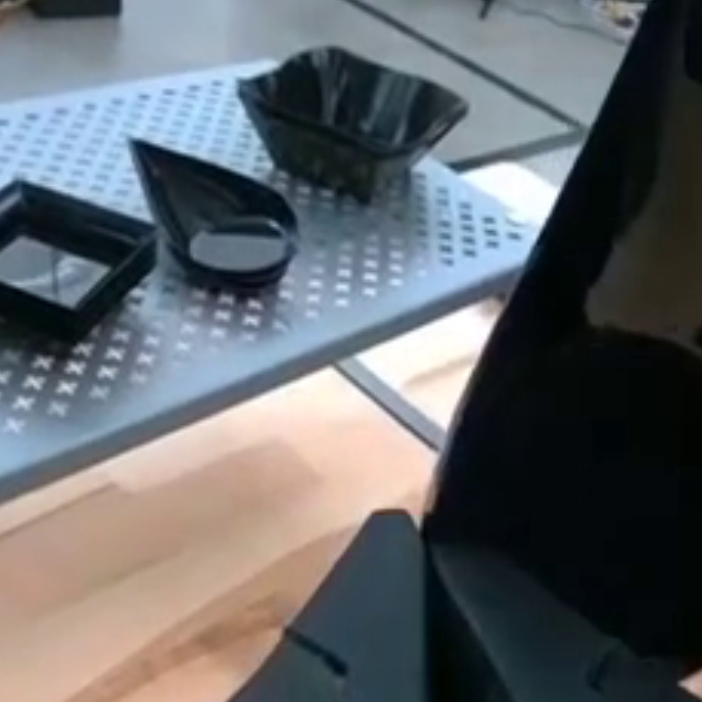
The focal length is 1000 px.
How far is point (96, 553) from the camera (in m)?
0.479
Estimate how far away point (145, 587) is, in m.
0.468
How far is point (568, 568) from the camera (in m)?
0.115
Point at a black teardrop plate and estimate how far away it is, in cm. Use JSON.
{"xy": [228, 222], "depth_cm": 41.1}
